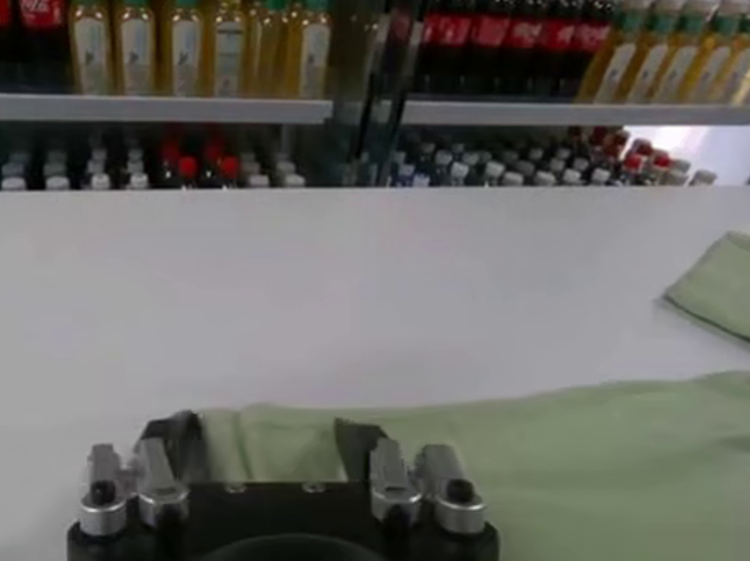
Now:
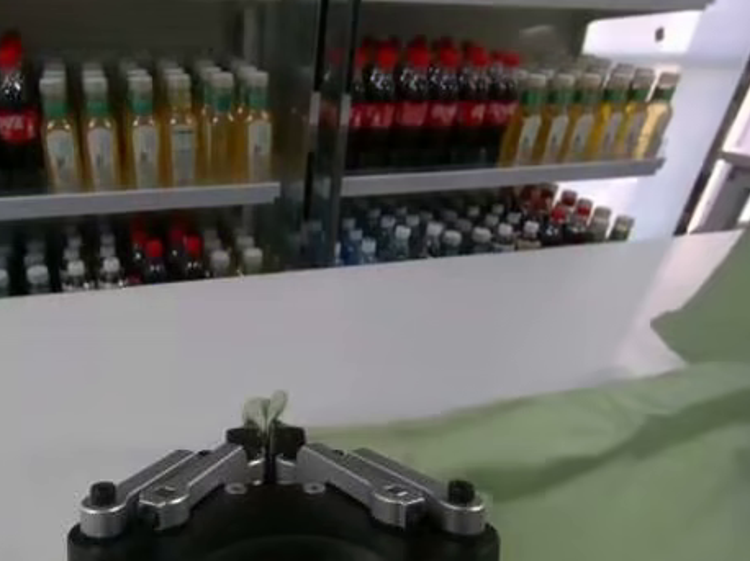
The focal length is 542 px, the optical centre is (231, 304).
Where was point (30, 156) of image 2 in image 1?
[54, 49]
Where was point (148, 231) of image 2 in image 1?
[180, 148]
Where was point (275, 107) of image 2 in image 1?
[335, 11]
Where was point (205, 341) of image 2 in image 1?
[271, 262]
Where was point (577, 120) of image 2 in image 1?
[676, 52]
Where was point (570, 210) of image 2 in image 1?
[644, 159]
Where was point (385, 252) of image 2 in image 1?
hidden
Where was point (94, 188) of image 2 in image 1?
[124, 91]
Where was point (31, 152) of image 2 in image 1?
[56, 44]
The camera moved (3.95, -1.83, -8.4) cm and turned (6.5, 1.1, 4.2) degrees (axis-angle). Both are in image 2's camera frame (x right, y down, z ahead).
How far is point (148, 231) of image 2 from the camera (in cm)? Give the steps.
In image 1: (180, 148)
Lens distortion: small
Corrected for the turn = (180, 148) rotated by (-6.5, -1.1, -4.2) degrees = (162, 217)
Shift in x = 162 − 148 = 14 px
Pixels from centre = 162 − 231 = -69 px
Depth = (focal length × move right − pixels from centre × move ahead) / shift = (542 × 3.95 − (-69) × (-8.4)) / 14 = (2140.9 − 579.6) / 14 = 1561.3 / 14 = 111.5 cm
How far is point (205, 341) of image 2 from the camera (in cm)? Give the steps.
In image 1: (271, 262)
Lens distortion: small
Corrected for the turn = (271, 262) rotated by (-6.5, -1.1, -4.2) degrees = (260, 321)
Shift in x = 260 − 205 = 55 px
Pixels from centre = 260 − 231 = 29 px
Depth = (focal length × move right − pixels from centre × move ahead) / shift = (542 × 3.95 − 29 × (-8.4)) / 55 = (2140.9 − (-243.6)) / 55 = 2384.5 / 55 = 43.4 cm
